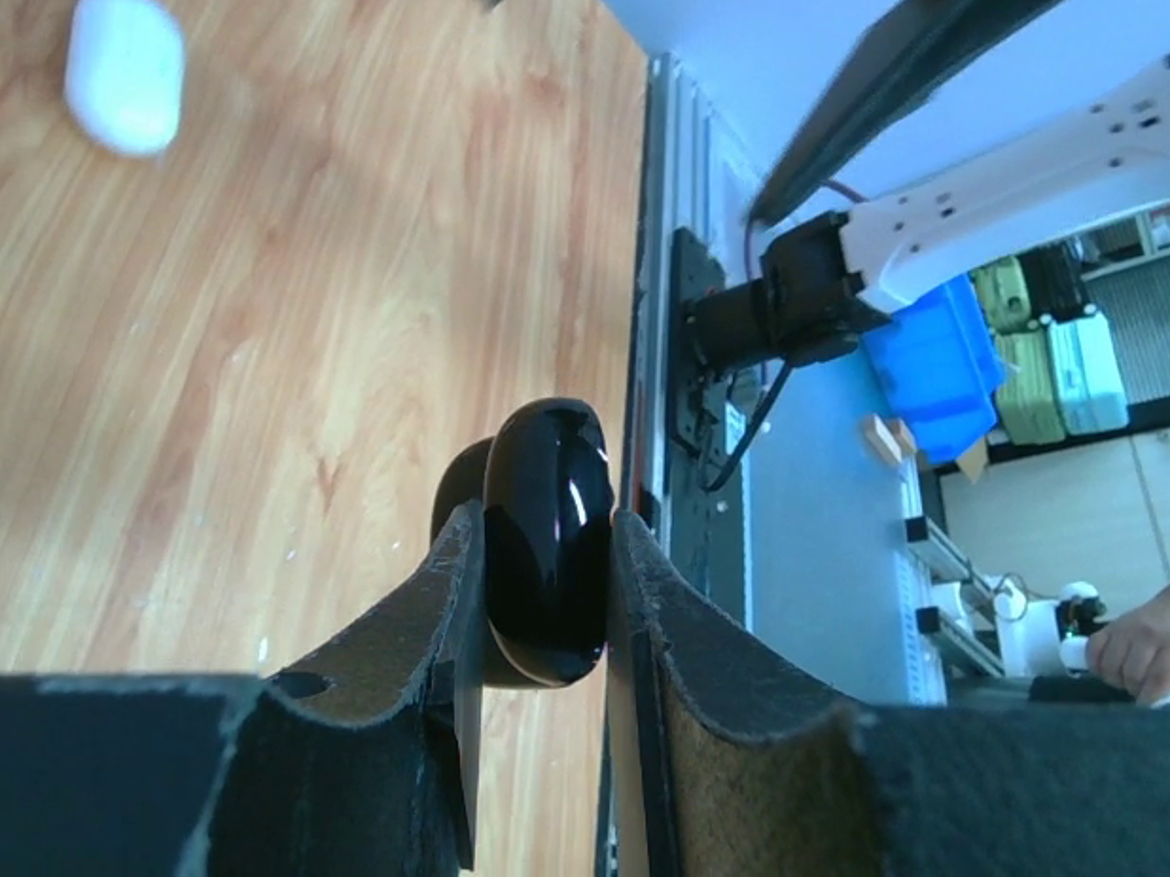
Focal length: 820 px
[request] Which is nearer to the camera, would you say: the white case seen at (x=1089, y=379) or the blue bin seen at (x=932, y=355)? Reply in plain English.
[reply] That would be the blue bin.
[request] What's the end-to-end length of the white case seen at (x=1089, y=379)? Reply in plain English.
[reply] Around 1.7 ft, longest side.
